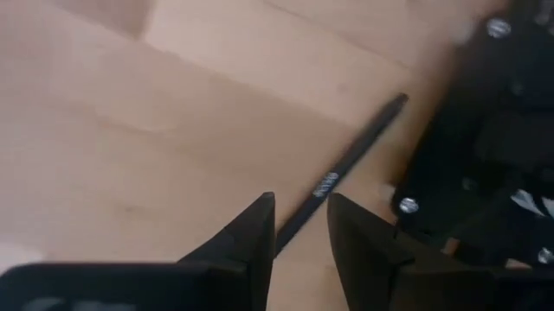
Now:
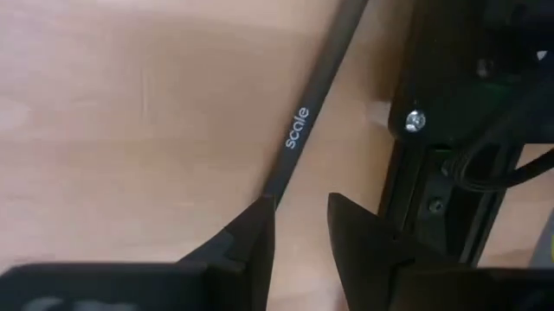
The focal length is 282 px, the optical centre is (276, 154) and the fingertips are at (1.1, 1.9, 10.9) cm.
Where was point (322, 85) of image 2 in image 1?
[347, 163]
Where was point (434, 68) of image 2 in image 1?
[431, 172]
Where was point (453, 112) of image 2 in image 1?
[439, 207]
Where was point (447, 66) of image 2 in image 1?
[440, 173]
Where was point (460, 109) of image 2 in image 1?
[444, 206]
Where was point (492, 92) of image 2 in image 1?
[472, 200]
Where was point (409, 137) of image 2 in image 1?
[403, 215]
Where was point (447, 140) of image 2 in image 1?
[431, 226]
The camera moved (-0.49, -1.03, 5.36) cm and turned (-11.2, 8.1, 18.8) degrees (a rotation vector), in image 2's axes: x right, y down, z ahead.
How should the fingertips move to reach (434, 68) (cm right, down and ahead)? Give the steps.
Match in image 1: (431, 172)
Lens distortion: small
With the camera's turn undone = (431, 172) rotated by (11.2, -8.1, -18.8) degrees = (375, 75)
Parallax in x = 375 − 434 = -59 px
Pixels from centre = 375 − 276 = 99 px
Depth = (focal length × move right − pixels from centre × move ahead) / parallax = (282 × (-0.49) − 99 × 5.36) / (-59) = (-138.18 − 530.64) / (-59) = -668.82 / (-59) = 11.3 cm
Right of the camera = (x − centre x) × depth / focal length = (434 − 276) × 11.3 / 282 = 6.3 cm
Down from the camera = (y − centre y) × depth / focal length = (68 − 154) × 11.3 / 282 = -3.4 cm
Offset = (right, down, depth) − fingertips = (6.3, -3.4, 11.3) − (1.1, 1.9, 10.9) = (5.2, -5.3, 0.4) cm
Would closing now pinch that exact spot? no
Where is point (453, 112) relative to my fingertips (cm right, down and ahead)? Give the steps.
Match in image 1: (439, 207)
Lens distortion: small
With the camera's turn undone = (439, 207) rotated by (11.2, -8.1, -18.8) degrees = (389, 105)
Parallax in x = 389 − 453 = -64 px
Pixels from centre = 389 − 276 = 113 px
Depth = (focal length × move right − pixels from centre × move ahead) / parallax = (282 × (-0.49) − 113 × 5.36) / (-64) = (-138.18 − 605.68) / (-64) = -743.86 / (-64) = 11.6 cm
Right of the camera = (x − centre x) × depth / focal length = (453 − 276) × 11.6 / 282 = 7.3 cm
Down from the camera = (y − centre y) × depth / focal length = (112 − 154) × 11.6 / 282 = -1.7 cm
Offset = (right, down, depth) − fingertips = (7.3, -1.7, 11.6) − (1.1, 1.9, 10.9) = (6.2, -3.6, 0.7) cm
Would closing now pinch that exact spot? no
